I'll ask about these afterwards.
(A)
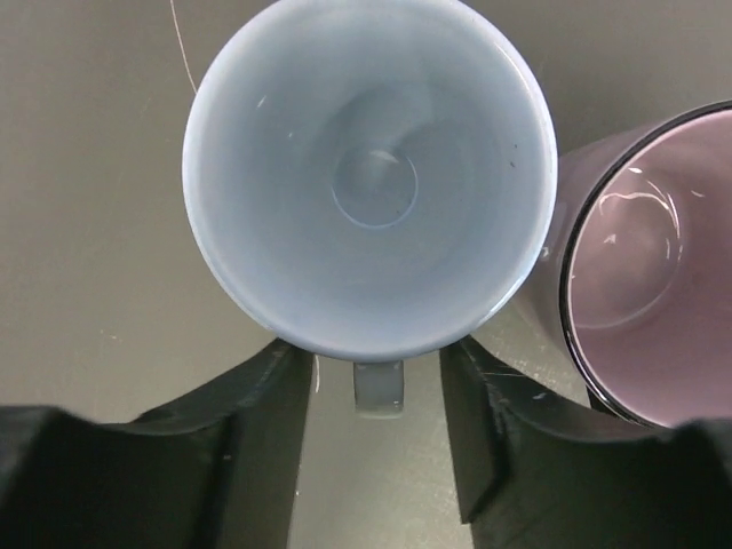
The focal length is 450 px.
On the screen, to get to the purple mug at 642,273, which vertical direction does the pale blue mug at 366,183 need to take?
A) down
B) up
A
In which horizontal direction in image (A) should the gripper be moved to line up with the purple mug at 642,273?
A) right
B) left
A
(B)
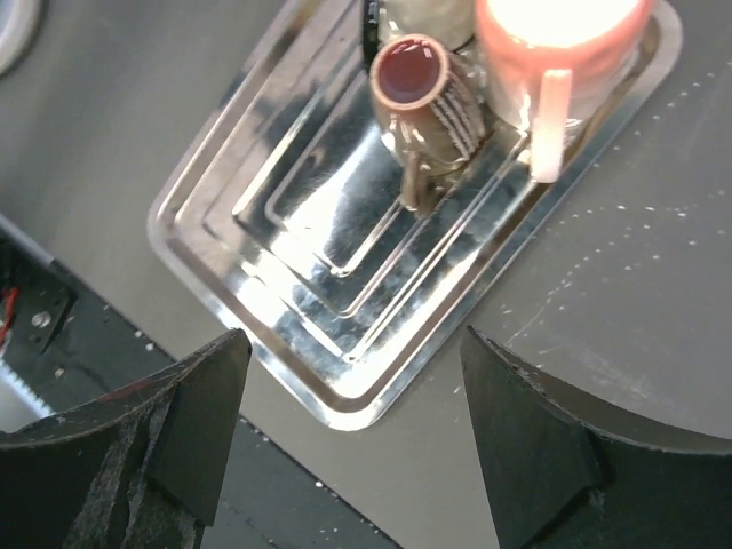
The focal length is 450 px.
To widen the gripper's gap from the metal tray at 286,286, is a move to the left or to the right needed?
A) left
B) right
B
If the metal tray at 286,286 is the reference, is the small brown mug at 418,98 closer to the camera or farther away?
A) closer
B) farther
A
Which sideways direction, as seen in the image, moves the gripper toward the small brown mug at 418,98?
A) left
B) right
B
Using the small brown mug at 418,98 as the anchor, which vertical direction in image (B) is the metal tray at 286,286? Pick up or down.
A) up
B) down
B
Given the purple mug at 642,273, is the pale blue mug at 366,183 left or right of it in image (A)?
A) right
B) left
B
